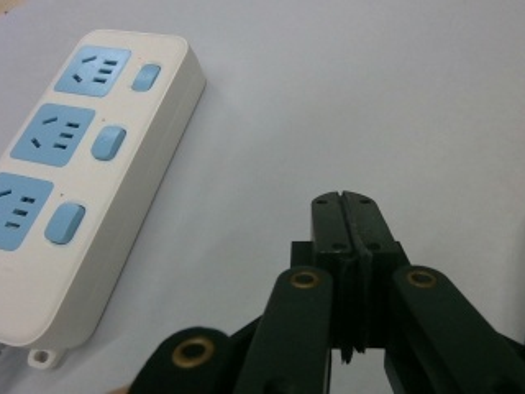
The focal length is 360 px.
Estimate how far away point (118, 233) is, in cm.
16.6
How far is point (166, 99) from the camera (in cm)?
18.4
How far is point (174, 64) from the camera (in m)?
0.189
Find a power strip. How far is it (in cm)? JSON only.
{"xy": [63, 155], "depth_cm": 17.1}
